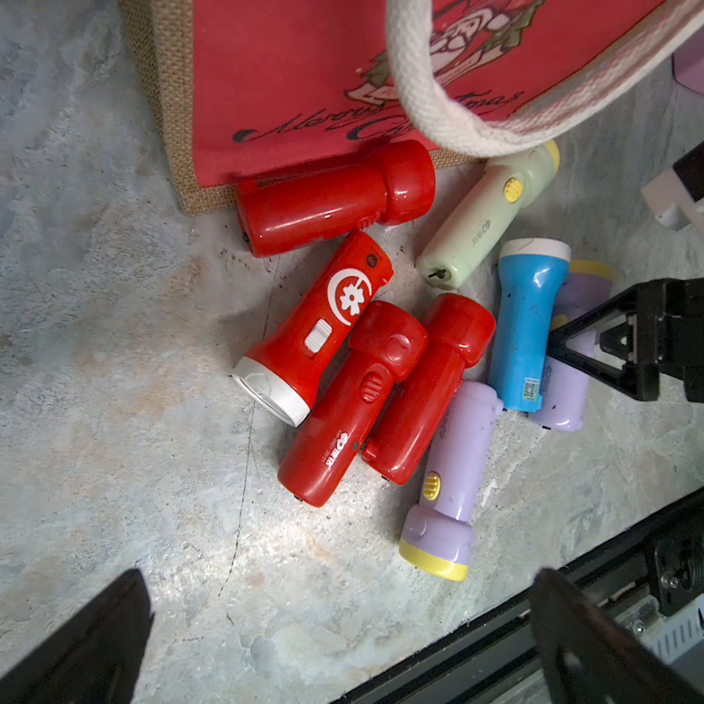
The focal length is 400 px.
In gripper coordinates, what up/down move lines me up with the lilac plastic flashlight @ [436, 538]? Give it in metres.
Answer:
0.119 m down
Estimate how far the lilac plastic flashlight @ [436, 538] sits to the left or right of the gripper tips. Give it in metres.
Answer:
0.063 m right
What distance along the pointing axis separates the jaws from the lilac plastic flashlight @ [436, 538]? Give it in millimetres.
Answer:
~111 mm
